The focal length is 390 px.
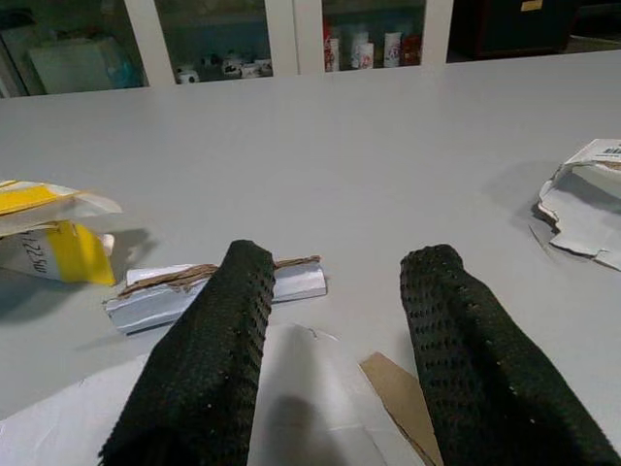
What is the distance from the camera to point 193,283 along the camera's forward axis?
0.180 m

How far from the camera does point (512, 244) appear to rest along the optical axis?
20.6cm

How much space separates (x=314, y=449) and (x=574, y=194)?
205 millimetres

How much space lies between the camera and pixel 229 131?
1.255 feet

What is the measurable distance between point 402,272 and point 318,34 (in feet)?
2.969

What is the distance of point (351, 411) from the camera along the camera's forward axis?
0.425 feet

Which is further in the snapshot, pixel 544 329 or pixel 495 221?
pixel 495 221

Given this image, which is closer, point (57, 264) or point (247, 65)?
point (57, 264)

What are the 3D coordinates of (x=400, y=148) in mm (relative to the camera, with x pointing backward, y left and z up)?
(-315, -72, 65)

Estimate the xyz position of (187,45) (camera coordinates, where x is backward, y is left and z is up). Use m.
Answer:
(-0.931, 0.294, 0.439)

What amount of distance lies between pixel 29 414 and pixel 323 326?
0.113m

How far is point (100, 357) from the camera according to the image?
0.164 metres

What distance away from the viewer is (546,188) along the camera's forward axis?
0.751 ft

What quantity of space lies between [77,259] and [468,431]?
0.197 m

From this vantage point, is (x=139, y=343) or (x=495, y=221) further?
(x=495, y=221)

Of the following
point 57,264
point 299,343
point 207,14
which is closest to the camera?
point 299,343

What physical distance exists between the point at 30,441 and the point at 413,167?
0.841ft

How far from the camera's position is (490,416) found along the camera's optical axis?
0.063 m

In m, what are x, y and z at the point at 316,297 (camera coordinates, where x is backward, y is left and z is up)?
(-0.182, -0.003, -0.032)

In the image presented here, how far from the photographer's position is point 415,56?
0.956 metres

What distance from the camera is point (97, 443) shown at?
0.130m

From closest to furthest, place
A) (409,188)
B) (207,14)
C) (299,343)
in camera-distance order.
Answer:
1. (299,343)
2. (409,188)
3. (207,14)

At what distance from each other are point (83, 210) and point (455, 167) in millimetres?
234
